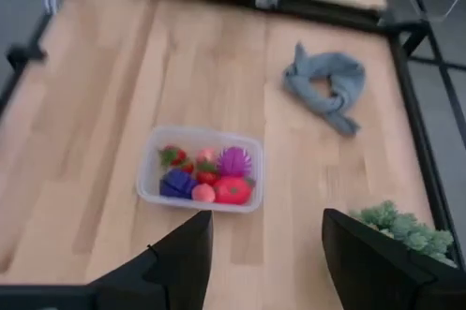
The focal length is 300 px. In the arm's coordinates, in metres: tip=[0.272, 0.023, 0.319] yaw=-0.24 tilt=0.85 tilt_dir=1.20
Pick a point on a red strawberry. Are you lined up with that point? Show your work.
Red strawberry: at (172, 155)
Where the gripper would land, going straight down: (209, 300)
Gap right in the image ≈ -0.066 m
Gap up in the image ≈ 0.198 m
Image right, in the arm's axes = (cos(yaw), sin(yaw)) = (cos(-0.24), sin(-0.24)) = (0.971, -0.238)
Image up, in the arm's axes = (-sin(yaw), cos(yaw)) = (0.238, 0.971)
Move = gap right × image right + gap up × image up = -0.066 × (0.971, -0.238) + 0.198 × (0.238, 0.971) = (-0.017, 0.208) m
New position = tip + move = (0.272, 0.023) + (-0.017, 0.208) = (0.255, 0.231) m
Length of the move = √((-0.017)² + 0.208²) = 0.209 m
Lined up (within 0.02 m)? 0.209 ≥ 0.02, so no
